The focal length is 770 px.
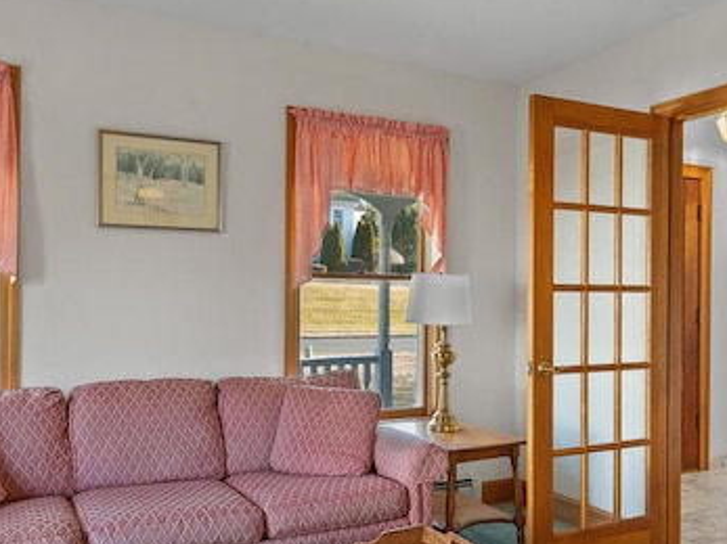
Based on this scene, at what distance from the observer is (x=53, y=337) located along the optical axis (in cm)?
353

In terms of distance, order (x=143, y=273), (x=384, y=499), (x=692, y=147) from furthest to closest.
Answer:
(x=692, y=147) → (x=143, y=273) → (x=384, y=499)

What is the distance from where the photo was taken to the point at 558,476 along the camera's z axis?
335 cm

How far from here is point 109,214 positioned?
365 centimetres

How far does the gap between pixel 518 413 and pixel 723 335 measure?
76.5 inches

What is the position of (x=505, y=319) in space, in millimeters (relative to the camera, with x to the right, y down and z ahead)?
(875, 289, 4607)

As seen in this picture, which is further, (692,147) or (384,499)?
(692,147)

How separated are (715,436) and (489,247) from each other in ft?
7.90

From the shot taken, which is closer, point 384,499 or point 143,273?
point 384,499

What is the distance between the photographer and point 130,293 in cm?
369

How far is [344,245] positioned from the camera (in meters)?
4.21

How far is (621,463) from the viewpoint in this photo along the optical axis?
343 cm

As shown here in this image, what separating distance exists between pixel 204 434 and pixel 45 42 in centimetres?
187

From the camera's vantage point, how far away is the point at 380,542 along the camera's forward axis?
2460 millimetres

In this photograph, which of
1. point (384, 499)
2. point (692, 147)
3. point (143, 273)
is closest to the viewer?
point (384, 499)

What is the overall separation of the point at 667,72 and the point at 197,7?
2219 millimetres

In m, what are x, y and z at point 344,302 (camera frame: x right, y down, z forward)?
(-0.09, 0.17, 4.23)

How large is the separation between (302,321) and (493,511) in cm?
139

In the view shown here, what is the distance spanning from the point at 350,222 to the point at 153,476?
171 centimetres

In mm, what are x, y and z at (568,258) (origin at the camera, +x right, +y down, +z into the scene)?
(934, -61, 3404)

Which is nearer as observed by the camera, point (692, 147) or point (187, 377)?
point (187, 377)

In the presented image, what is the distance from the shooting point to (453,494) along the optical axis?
347 cm

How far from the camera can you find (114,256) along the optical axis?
3.67 m
